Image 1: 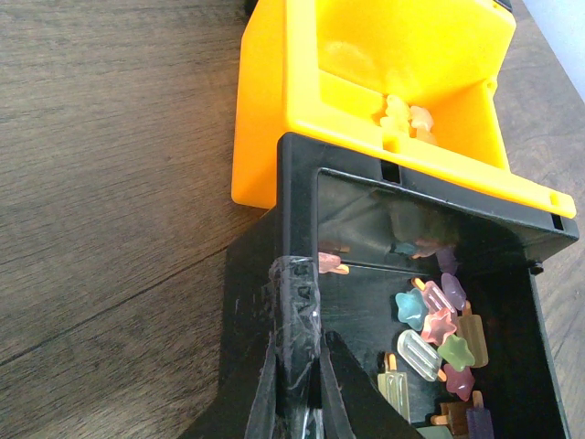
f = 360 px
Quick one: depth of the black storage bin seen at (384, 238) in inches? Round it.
Looks like 6in.
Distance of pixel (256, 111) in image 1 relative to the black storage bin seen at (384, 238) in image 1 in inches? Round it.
The distance is about 3in.
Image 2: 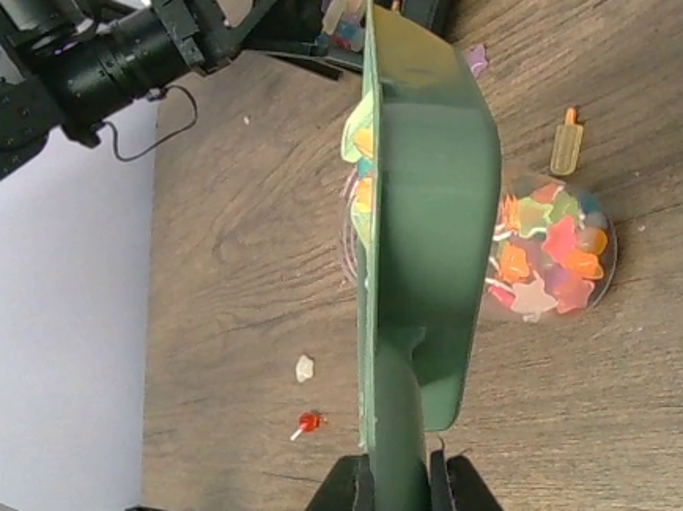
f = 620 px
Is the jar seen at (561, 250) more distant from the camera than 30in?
No
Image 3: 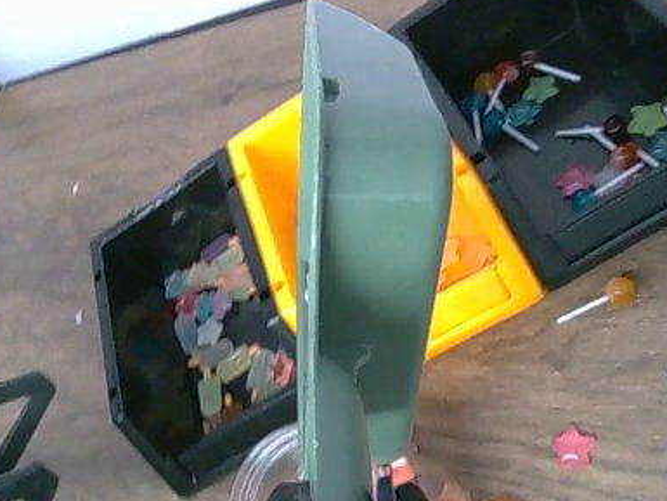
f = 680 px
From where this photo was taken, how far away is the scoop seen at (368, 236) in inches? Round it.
I'd estimate 4in.
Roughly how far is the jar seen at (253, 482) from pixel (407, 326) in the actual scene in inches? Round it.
Somewhere around 7in.
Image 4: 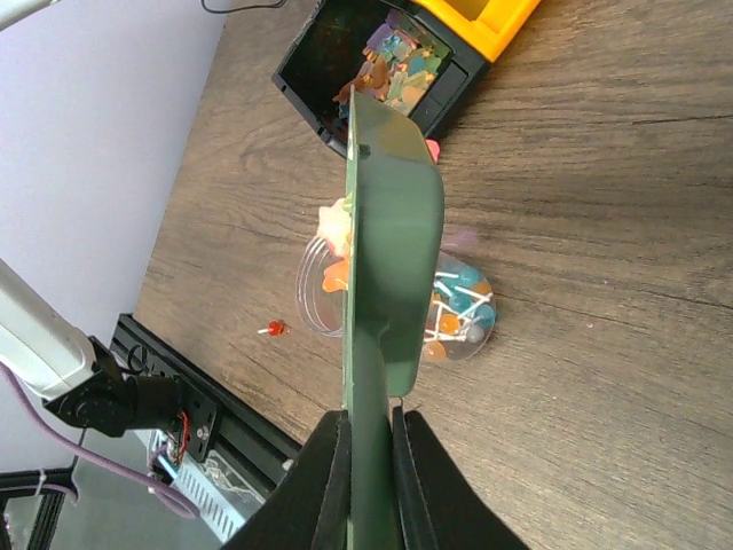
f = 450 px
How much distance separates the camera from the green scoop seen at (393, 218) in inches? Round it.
I'd estimate 4in.
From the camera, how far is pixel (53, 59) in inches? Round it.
Depth: 26in.
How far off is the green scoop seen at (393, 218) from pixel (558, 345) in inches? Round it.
The distance is about 8in.
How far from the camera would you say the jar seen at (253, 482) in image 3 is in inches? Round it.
The camera is 10in from the jar seen at (253, 482) in image 3.
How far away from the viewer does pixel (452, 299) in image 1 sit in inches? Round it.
I'd say 8in.
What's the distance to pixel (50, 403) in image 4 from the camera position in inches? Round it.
The depth is 17in.
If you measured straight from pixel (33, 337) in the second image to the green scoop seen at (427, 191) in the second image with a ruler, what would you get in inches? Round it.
Estimated: 32in.
